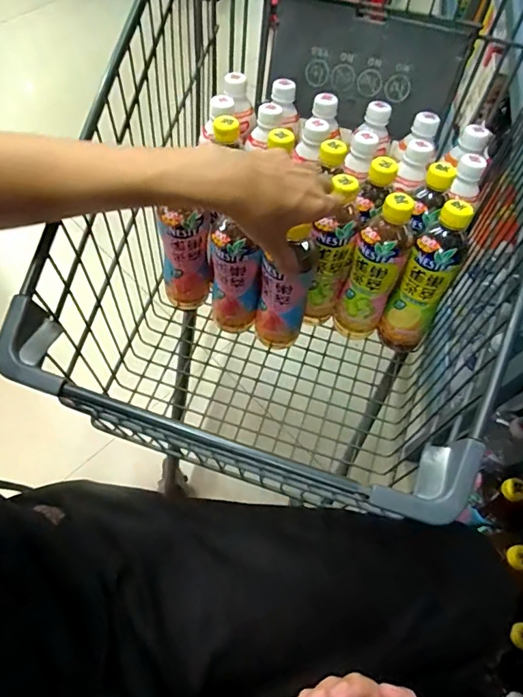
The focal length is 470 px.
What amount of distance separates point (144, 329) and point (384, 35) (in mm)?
513

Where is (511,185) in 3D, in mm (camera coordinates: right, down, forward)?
(344, -226, 643)

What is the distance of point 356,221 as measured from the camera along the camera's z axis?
56.7cm

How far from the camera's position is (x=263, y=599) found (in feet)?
1.28

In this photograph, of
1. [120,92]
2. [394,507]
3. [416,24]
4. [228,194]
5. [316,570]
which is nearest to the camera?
[394,507]

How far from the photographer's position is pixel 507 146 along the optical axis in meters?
0.63

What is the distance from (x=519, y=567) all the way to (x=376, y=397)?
31.5 cm

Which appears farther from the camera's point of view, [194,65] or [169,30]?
[194,65]

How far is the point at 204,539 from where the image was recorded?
40.9 cm

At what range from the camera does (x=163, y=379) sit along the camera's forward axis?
2.070 ft

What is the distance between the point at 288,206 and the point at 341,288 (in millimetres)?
252

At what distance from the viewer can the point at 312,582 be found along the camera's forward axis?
0.40m

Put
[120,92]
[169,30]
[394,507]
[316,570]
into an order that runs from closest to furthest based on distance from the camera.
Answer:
[394,507], [316,570], [120,92], [169,30]

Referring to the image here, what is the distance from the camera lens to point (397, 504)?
32.3cm

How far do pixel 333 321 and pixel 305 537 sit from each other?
1.163ft

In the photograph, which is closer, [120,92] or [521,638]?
[120,92]

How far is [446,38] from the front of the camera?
1.974 ft

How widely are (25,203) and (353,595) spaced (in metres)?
0.41

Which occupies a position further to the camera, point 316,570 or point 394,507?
point 316,570

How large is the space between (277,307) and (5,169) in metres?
0.33

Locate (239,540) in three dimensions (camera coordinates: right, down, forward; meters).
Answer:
(-0.019, 0.169, 0.410)

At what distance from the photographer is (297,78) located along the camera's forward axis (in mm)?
685

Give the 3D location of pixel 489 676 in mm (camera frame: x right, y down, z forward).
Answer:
(316, 455, 644)
